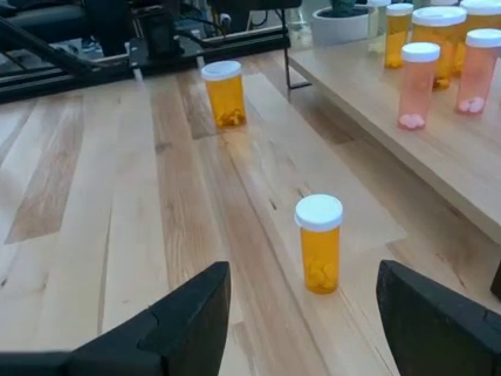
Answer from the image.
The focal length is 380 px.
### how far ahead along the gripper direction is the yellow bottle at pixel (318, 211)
10.6 centimetres or so.

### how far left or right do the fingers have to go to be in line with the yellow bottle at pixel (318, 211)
Roughly 1.6 centimetres right.

